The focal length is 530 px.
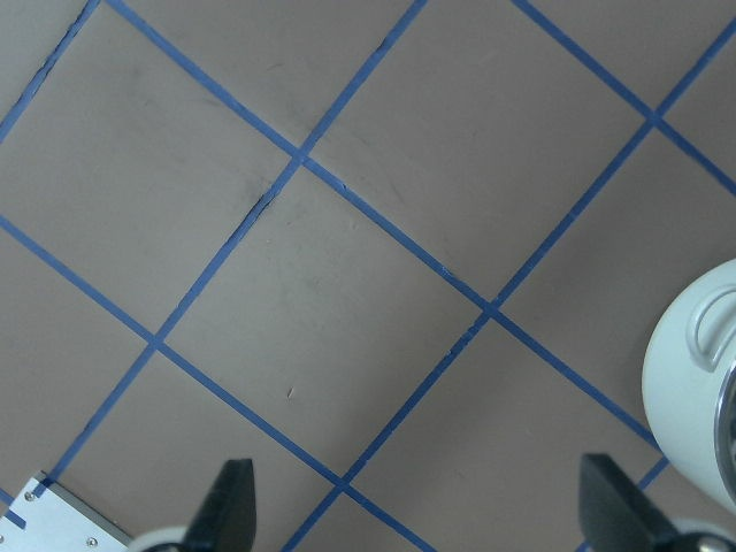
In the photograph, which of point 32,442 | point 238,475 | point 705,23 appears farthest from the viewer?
point 32,442

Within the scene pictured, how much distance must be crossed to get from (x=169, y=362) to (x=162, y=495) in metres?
0.144

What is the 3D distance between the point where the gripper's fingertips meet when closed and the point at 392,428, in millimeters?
395

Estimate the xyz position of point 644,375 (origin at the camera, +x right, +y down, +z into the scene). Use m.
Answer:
(0.254, 0.094, 0.497)

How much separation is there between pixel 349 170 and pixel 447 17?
0.552 ft

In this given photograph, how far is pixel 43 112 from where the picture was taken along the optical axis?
0.513 metres

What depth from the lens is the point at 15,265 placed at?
0.532 metres

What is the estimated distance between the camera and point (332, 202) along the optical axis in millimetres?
518

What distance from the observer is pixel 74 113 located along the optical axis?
0.513 meters

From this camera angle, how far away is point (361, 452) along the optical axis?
547 millimetres

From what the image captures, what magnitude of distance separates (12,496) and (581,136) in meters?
0.689

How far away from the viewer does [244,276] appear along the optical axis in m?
0.528

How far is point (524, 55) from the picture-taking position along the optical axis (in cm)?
49.8

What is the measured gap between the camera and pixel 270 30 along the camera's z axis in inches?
19.68

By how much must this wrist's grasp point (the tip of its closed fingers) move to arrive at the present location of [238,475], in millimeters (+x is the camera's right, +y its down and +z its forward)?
(-46, -8, -27)

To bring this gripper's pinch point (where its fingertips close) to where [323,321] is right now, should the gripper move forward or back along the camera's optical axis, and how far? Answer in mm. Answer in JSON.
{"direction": "forward", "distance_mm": 371}

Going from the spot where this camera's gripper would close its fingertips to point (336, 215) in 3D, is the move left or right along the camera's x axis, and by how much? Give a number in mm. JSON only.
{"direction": "left", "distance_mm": 48}

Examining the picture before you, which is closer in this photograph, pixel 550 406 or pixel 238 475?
pixel 238 475

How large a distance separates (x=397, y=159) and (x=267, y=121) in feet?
0.426

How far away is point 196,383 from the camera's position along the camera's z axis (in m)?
0.542

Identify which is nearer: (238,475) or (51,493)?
(238,475)

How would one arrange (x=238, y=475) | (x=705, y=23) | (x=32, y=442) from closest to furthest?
(x=238, y=475), (x=705, y=23), (x=32, y=442)

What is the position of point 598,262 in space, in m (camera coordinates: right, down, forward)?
(0.220, -0.012, 0.519)

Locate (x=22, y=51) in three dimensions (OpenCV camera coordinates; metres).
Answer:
(-0.336, -0.215, 0.507)

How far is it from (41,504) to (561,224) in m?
0.606

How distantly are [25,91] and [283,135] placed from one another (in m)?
0.253

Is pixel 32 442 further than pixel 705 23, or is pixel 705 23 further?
pixel 32 442
